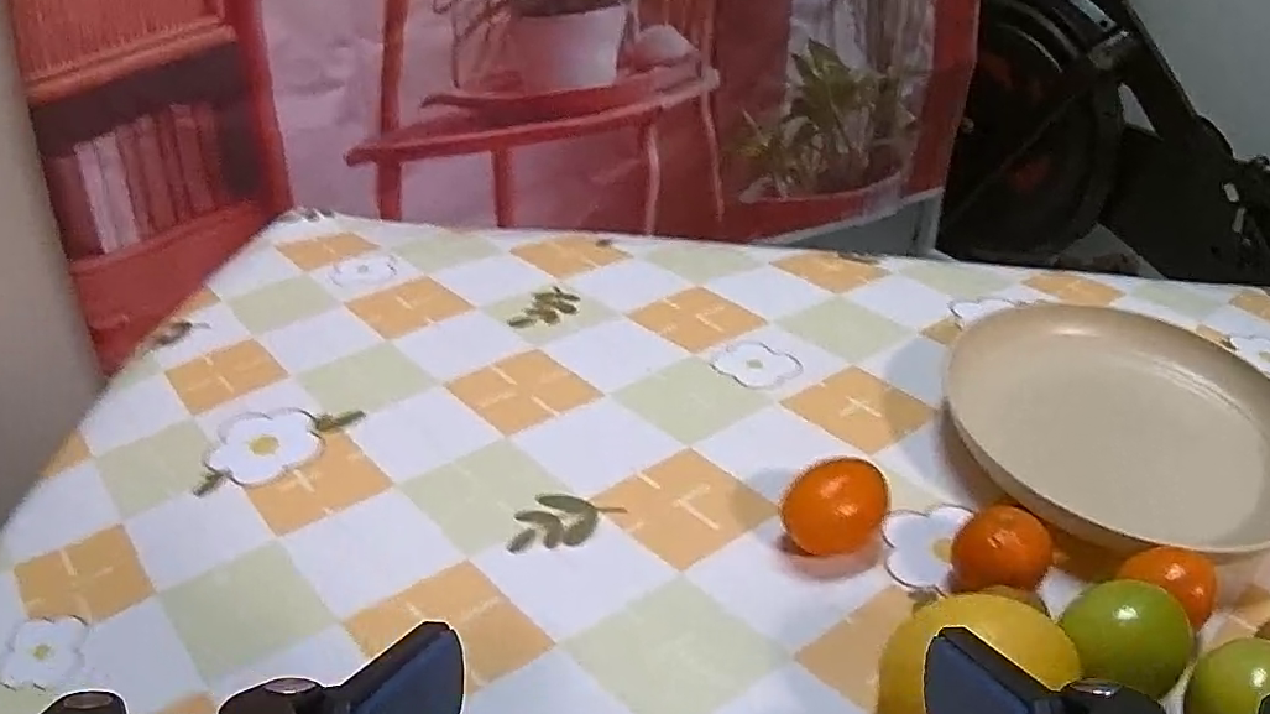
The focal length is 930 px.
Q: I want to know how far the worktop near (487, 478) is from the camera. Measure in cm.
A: 38.1 centimeters
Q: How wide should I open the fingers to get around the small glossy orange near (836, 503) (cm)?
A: 4.2 centimeters
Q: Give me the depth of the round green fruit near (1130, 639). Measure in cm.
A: 26.7 centimeters
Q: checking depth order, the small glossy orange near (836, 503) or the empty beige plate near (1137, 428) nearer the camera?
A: the small glossy orange
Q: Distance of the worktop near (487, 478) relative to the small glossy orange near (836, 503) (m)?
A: 0.145 meters
